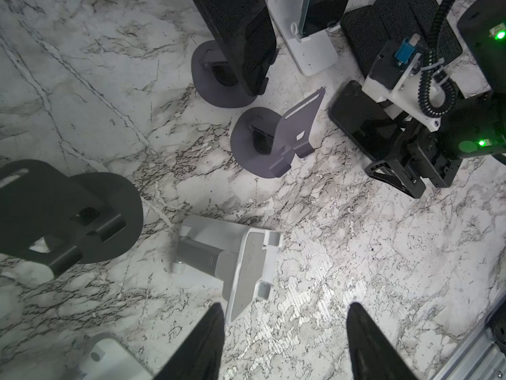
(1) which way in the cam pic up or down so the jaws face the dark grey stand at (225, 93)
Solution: up
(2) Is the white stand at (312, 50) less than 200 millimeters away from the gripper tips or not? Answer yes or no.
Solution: no
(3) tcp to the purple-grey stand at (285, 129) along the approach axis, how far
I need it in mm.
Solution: 143 millimeters
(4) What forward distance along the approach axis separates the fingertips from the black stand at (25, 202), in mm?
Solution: 61 millimeters
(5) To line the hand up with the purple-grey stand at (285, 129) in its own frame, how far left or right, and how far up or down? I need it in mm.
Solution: right by 4 millimeters; up by 36 millimeters
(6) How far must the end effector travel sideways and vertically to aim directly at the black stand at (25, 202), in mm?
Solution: left by 155 millimeters; up by 16 millimeters
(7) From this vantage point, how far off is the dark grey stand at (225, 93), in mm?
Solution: 285 millimeters
